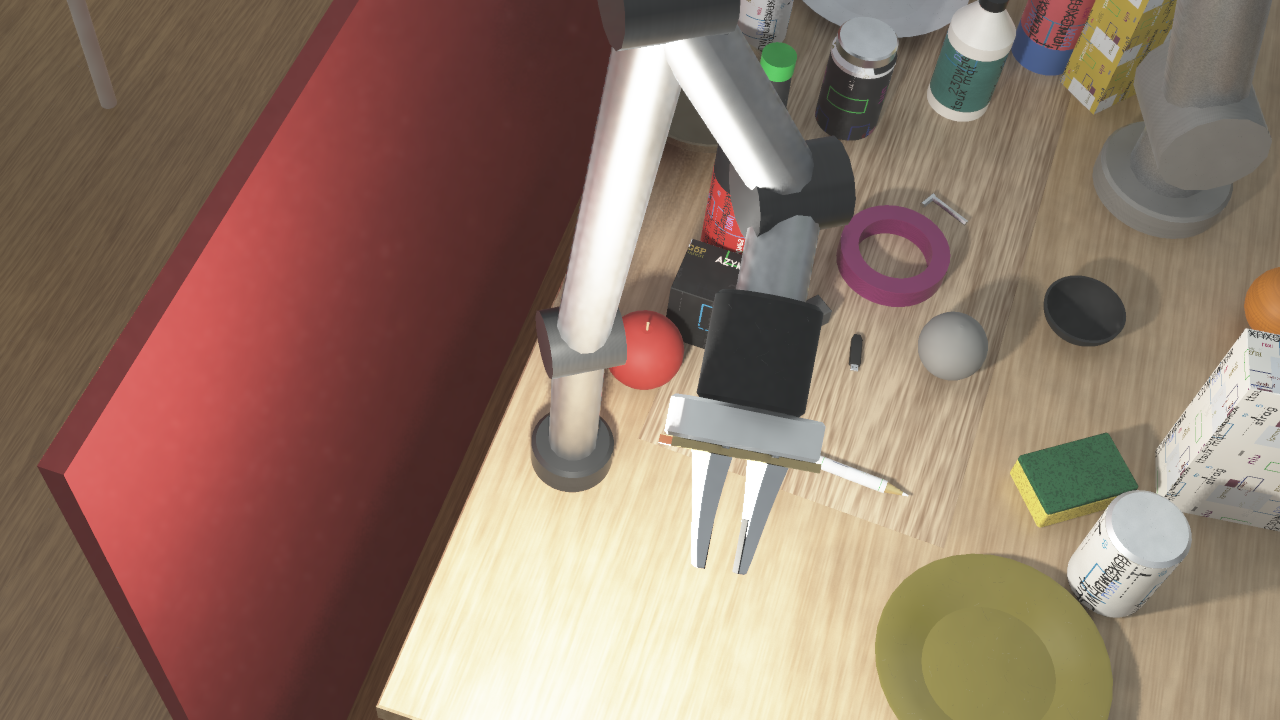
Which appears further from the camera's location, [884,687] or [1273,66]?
[1273,66]

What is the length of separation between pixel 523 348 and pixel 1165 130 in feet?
3.908

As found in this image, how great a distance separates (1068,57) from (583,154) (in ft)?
3.296

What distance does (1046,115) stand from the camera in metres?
1.658

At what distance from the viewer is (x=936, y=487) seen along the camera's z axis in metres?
1.383

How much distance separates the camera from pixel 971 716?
1258 mm

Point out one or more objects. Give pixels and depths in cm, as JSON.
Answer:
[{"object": "hex key", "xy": [944, 207], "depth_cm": 156.6}, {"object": "bottle", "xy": [971, 60], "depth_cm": 156.7}]

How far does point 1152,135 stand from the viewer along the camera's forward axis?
4.919ft

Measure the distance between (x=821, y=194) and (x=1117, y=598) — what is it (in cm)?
58.6

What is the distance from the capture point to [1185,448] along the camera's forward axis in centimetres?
134.0

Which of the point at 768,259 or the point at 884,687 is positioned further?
the point at 884,687

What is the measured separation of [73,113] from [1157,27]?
1855 millimetres

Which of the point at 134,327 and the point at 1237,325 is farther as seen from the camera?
the point at 1237,325

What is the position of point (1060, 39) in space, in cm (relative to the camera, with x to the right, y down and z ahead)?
(46.8, -35.6, 164.6)

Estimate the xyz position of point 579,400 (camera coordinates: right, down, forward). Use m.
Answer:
(-0.051, 0.034, 1.244)

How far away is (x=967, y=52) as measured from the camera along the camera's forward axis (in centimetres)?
156.2

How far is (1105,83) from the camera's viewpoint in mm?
1626

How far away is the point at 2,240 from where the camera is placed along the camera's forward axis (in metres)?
2.439
